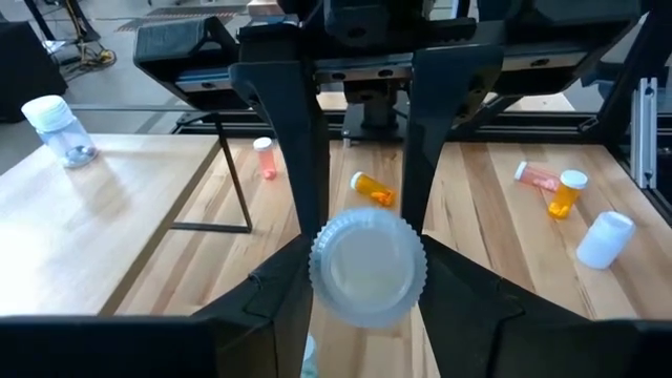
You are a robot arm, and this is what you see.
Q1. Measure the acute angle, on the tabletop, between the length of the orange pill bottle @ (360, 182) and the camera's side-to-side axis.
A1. around 37°

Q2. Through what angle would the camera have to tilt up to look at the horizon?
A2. around 41°

